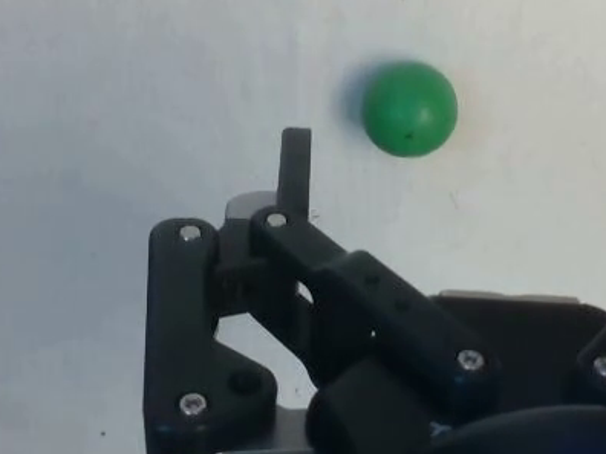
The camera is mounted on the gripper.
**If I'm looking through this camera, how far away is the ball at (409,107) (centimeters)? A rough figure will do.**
roughly 41 centimeters

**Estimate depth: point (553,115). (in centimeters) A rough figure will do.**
roughly 45 centimeters

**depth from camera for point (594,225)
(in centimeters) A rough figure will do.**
roughly 49 centimeters

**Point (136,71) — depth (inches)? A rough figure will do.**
roughly 18 inches

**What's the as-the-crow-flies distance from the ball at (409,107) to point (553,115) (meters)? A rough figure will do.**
roughly 0.08 meters

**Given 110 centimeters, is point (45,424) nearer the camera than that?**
yes

